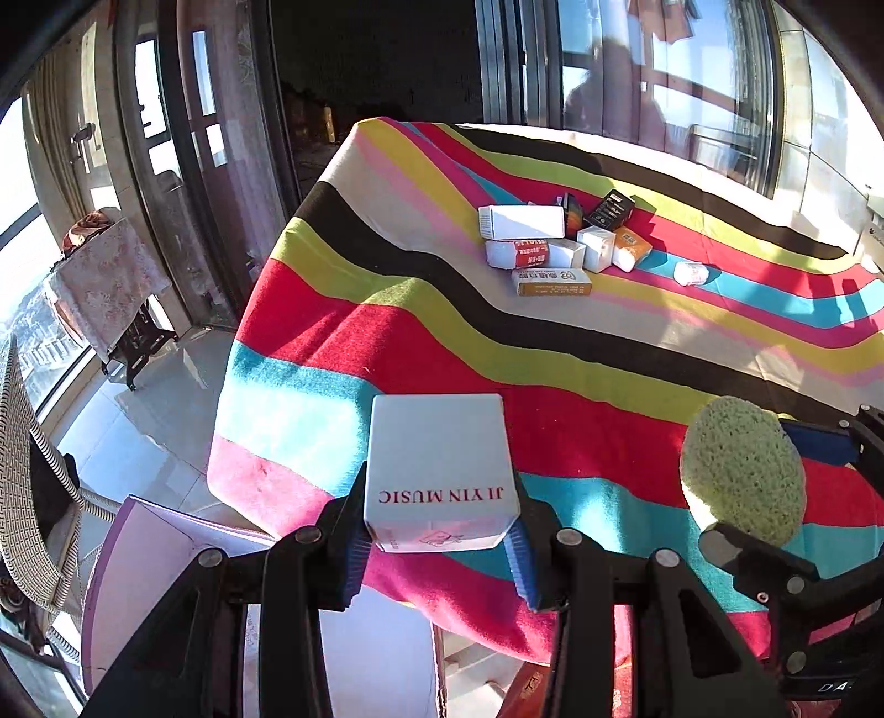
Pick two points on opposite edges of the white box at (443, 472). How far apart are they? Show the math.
Physical size ≈ 4.0 cm
Edge pixels: (366, 474), (512, 472)
Size in the image = √((512 - 366)² + (474 - 472)²) = 146 px
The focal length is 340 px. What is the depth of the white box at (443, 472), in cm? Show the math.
Distance from the camera = focal length · physical size / size in the image = 340 · 4.0 / 146 = 9.3 cm
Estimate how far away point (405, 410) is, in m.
0.102
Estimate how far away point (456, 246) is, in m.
0.317
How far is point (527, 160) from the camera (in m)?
0.434
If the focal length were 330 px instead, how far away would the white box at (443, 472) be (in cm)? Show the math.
Distance from the camera = focal length · physical size / size in the image = 330 · 4.0 / 146 = 9.0 cm
